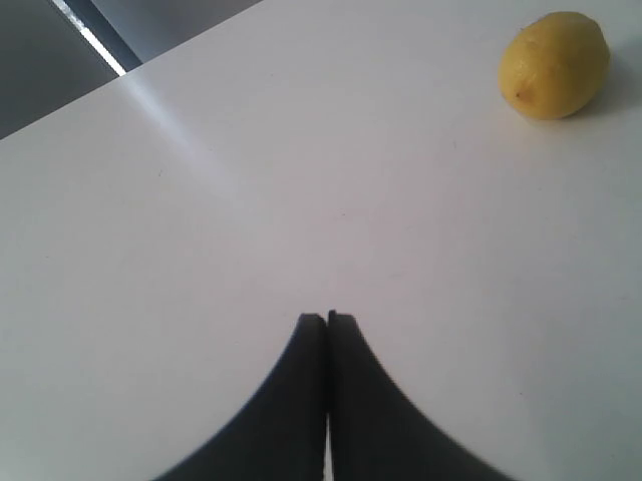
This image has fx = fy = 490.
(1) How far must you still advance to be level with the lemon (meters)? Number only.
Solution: 0.178
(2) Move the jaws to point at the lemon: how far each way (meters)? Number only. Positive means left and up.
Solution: (-0.124, 0.055)
